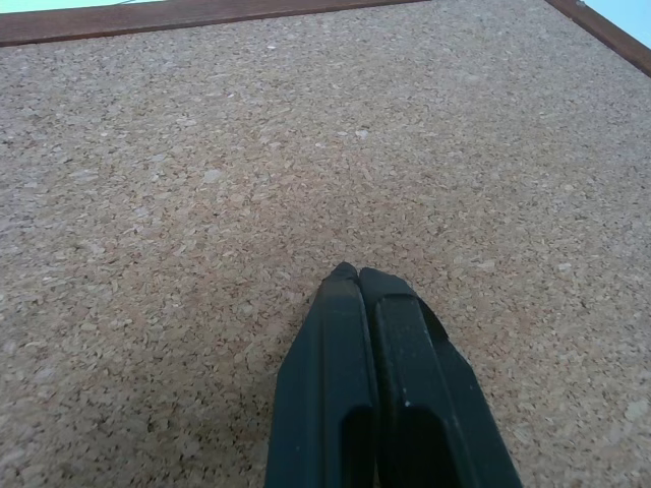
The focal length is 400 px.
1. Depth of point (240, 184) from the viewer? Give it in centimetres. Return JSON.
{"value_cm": 11.8}
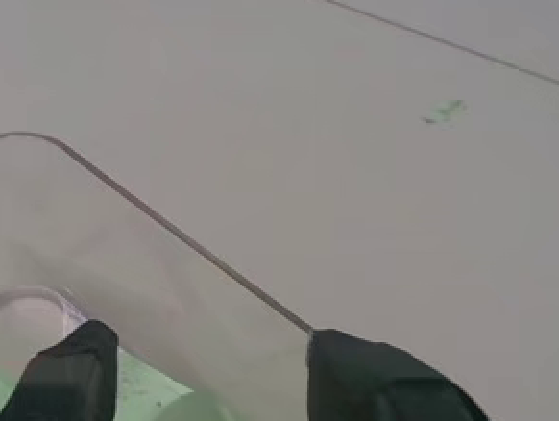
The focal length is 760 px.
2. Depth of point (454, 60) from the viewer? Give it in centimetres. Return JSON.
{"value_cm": 36.8}
